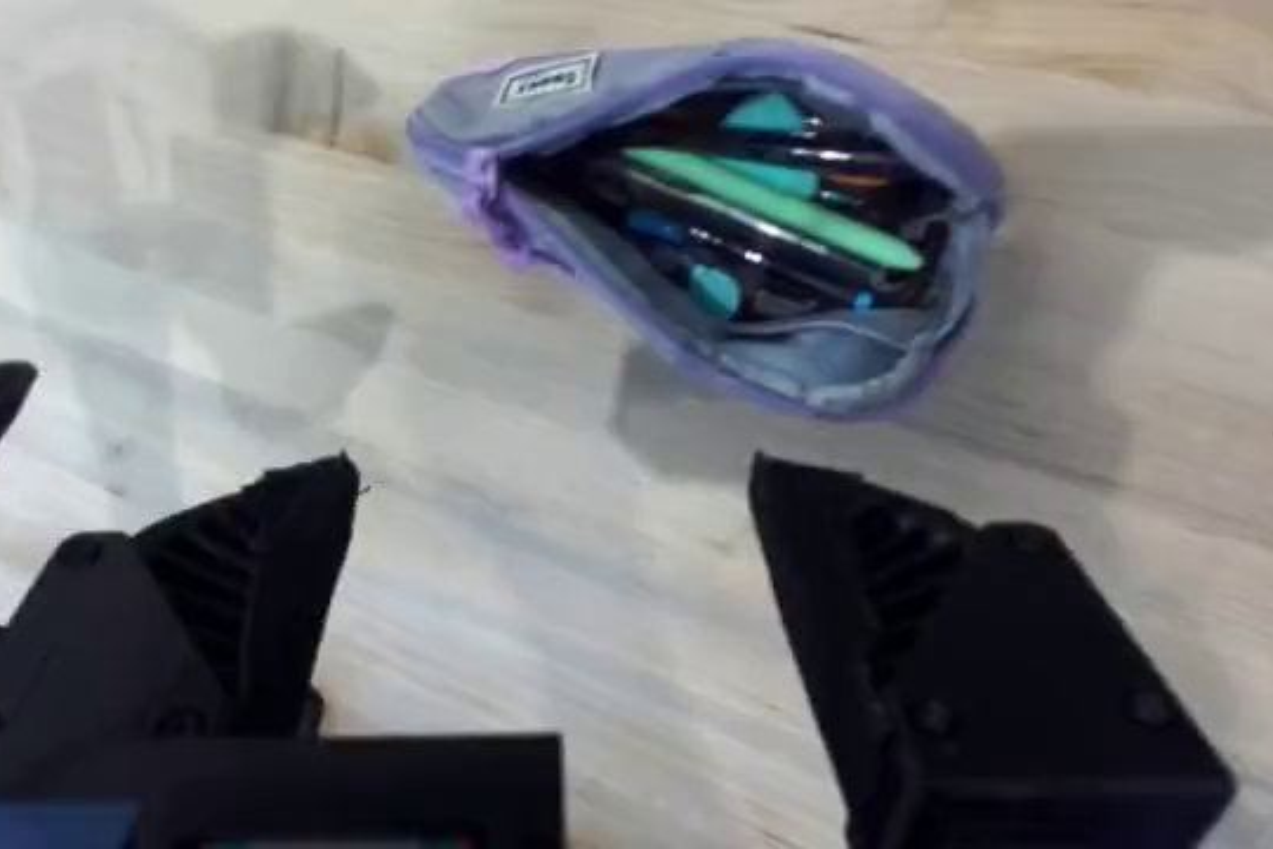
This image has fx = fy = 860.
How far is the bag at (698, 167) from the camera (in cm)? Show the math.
Real size ≈ 19.1 cm
Edge pixels: (517, 59), (963, 327)
Size in the image = √((963 - 517)² + (327 - 59)²) = 520 px
Depth = focal length × real size / size in the image = 860 × 19.1 / 520 = 31.6 cm
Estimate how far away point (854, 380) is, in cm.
27.4
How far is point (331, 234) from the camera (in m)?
0.424
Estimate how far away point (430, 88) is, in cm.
39.0
